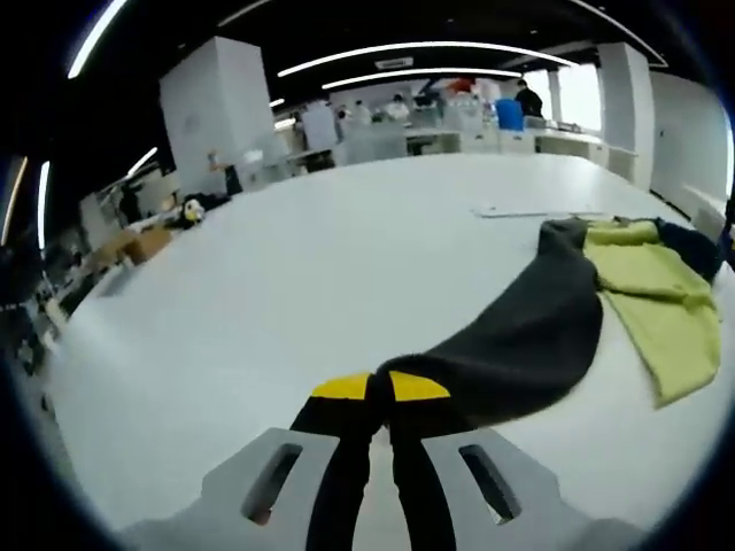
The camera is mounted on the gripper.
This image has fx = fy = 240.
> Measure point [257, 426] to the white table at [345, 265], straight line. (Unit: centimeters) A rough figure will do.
~21cm
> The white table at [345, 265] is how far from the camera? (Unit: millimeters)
That's 308mm.
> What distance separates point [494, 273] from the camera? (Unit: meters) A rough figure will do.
The camera is 0.24m from point [494, 273].
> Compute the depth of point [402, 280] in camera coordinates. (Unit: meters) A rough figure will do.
Point [402, 280] sits about 0.26m away.
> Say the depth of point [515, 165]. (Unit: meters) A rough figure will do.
0.62m, roughly.
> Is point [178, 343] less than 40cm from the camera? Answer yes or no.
yes
